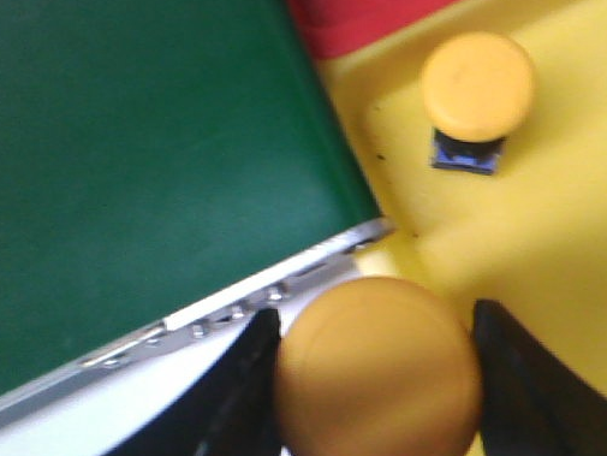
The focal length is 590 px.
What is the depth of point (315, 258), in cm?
19.7
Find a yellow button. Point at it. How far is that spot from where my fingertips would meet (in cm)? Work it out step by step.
Where the fingertips would meet: at (387, 352), depth ≈ 11.7 cm
Yellow button: at (478, 73), depth ≈ 20.0 cm
Forward = object depth - fingertip depth = 20.0 - 11.7 = 8.3 cm
Right of the fingertips ≈ 3.3 cm
Down from the fingertips ≈ -7.1 cm
Total distance = sqrt(forward^2 + right^2 + down^2) = sqrt(8.3^2 + 3.3^2 + (-7.1)^2) = 11.4 cm
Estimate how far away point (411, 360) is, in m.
0.10
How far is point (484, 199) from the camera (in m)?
0.27
